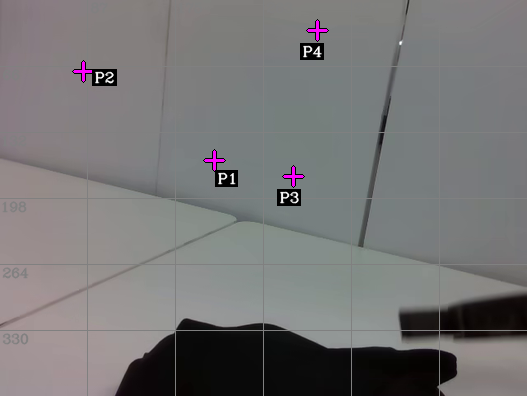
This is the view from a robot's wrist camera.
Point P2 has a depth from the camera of 95.2 cm.
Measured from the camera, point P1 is 87.1 cm away.
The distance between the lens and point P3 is 81.3 cm.
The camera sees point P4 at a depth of 75.9 cm.
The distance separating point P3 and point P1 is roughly 14.9 cm.
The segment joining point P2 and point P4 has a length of 46.3 cm.
